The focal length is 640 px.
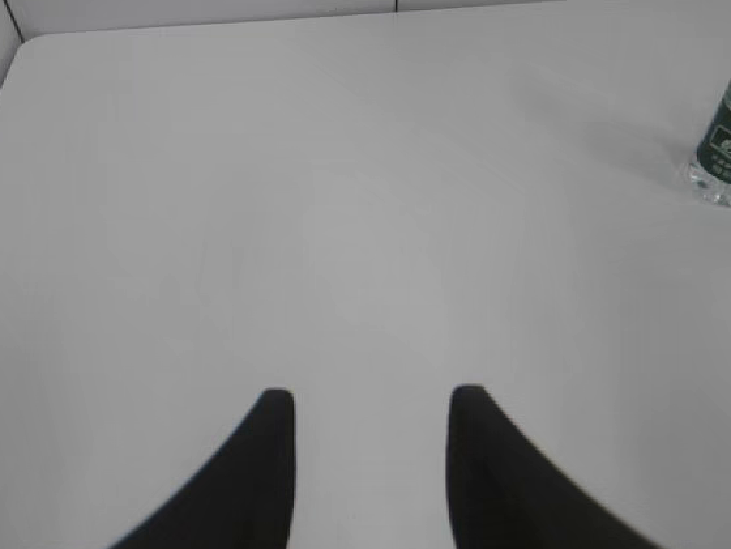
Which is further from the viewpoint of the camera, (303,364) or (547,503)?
(303,364)

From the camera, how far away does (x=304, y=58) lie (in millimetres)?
650

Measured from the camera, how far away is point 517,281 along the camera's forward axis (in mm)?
457

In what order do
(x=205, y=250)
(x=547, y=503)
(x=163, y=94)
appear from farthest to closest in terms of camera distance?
(x=163, y=94)
(x=205, y=250)
(x=547, y=503)

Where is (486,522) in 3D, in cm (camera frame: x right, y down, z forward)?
(1.7, 3.5, 9.3)

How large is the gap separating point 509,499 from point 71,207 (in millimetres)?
508

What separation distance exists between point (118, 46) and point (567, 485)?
0.706 meters

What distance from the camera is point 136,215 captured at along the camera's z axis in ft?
1.667

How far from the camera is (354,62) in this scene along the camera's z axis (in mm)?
642

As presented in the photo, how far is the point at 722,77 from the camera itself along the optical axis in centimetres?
60.7

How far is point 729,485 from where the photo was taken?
361 millimetres

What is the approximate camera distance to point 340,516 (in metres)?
0.355

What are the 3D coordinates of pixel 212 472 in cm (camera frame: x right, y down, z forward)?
(-2.1, 2.7, 8.9)

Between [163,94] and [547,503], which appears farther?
[163,94]

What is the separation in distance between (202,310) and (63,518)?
0.487 feet

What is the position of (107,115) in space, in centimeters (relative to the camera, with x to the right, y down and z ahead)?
(-24.1, -14.8, 59.4)

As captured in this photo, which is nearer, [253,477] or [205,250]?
[253,477]

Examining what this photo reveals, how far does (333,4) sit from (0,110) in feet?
1.178

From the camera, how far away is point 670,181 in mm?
519

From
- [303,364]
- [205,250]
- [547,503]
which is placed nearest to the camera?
[547,503]

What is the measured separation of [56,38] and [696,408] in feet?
2.273

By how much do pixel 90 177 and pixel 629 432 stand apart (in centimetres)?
45.0

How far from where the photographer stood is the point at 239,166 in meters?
0.544
